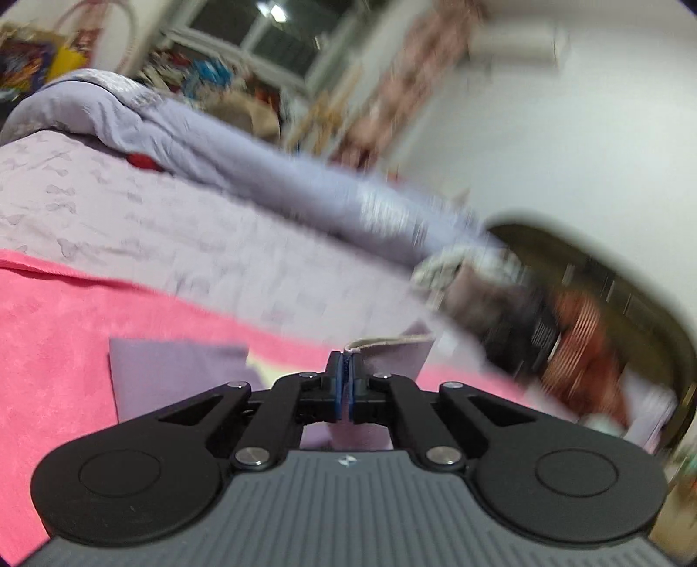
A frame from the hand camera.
I want the one farther from the camera, pixel (318, 109) or pixel (114, 234).
pixel (318, 109)
How far is pixel (402, 105) from where the picture was taken?
6.7 ft
How far is pixel (629, 234) from me, looking through this camera?
3.6 ft
how far is it pixel (114, 234) to pixel (318, 109)
6.8 ft
Let me know whether pixel (419, 184) is farther from the camera than 10 ft.
nope
Estimate the camera's range to pixel (211, 87).
6.9 ft
